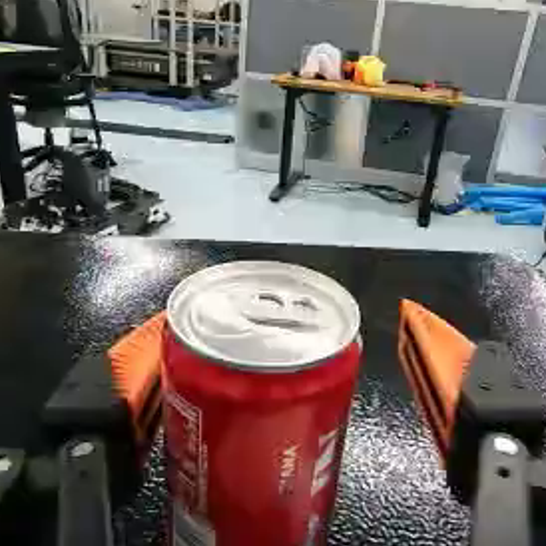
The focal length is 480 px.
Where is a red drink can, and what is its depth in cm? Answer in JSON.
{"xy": [262, 485], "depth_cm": 13.9}
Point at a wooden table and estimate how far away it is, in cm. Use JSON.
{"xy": [369, 94], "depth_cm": 238.2}
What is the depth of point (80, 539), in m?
0.099
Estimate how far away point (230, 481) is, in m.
0.138
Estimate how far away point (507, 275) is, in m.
0.404
